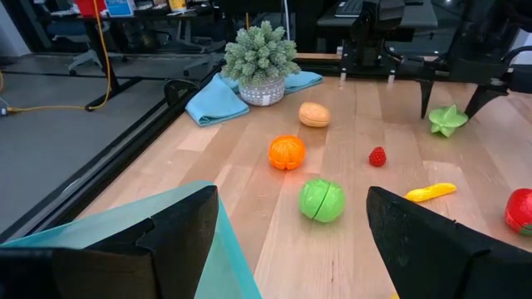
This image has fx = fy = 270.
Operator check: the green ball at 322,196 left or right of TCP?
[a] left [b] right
b

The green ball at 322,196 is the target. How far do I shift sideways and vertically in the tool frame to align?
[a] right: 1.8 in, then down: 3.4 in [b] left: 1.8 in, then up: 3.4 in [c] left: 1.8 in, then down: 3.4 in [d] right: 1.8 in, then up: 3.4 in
a

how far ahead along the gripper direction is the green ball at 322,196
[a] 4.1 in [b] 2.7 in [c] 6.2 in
c

